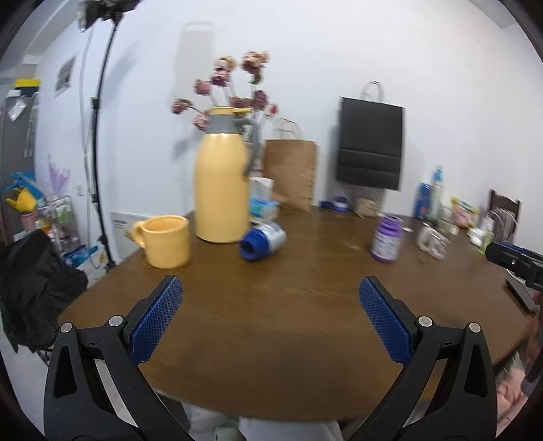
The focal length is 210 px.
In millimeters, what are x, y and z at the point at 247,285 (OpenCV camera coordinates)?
(-37, 117, 336)

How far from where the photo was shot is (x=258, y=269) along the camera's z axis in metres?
0.388

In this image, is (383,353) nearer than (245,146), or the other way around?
(383,353)

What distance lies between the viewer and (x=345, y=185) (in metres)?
0.839

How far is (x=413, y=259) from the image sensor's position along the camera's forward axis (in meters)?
0.438

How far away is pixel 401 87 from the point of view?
2.156 ft

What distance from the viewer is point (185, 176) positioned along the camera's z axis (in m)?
0.918

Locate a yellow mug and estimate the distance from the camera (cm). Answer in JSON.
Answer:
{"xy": [165, 241], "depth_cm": 33.6}

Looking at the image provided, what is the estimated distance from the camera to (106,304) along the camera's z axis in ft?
0.752

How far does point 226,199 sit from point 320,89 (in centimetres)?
63.2

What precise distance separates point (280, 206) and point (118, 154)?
95.6cm

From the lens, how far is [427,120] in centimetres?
68.2

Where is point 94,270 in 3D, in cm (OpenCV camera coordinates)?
(-119.5, 37.3, 102.2)

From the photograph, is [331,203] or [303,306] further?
[331,203]

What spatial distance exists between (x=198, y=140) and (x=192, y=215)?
1.328 feet

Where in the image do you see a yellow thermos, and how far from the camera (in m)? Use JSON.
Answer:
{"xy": [221, 176], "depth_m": 0.427}

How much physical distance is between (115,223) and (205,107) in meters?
0.893

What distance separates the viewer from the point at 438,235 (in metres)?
0.438

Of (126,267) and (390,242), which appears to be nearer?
(126,267)
